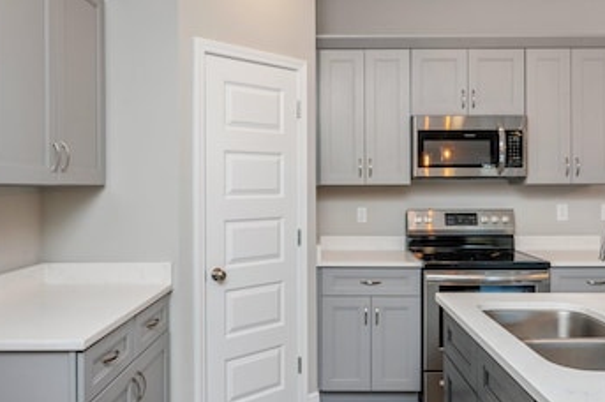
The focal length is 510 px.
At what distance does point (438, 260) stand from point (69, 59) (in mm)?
2283

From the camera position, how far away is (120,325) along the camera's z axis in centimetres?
188

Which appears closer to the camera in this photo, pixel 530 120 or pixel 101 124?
pixel 101 124

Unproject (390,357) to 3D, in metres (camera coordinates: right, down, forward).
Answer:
(0.54, 0.94, 3.15)

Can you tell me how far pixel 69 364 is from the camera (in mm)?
1579

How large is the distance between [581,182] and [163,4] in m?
2.85

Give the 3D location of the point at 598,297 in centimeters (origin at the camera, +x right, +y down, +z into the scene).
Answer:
(119, 38, 205)

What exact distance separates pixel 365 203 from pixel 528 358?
2.39 metres

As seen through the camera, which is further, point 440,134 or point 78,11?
point 440,134

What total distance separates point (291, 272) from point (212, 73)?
1164 millimetres

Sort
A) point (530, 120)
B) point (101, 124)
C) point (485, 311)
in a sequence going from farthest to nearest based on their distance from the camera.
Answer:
point (530, 120) → point (101, 124) → point (485, 311)

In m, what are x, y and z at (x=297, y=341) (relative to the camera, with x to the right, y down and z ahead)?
(-0.02, 0.79, 2.95)

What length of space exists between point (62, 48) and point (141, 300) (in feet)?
3.49

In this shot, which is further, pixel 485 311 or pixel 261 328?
pixel 261 328

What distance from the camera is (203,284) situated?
2557mm

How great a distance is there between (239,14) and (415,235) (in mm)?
1912

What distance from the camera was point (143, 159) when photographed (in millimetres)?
2465

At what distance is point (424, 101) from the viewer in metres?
3.39

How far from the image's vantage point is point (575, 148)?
3.38 meters

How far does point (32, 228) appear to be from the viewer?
2452 millimetres

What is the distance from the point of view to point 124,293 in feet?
7.42

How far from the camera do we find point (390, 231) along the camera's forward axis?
3696mm

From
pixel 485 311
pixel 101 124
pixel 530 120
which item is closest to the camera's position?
pixel 485 311
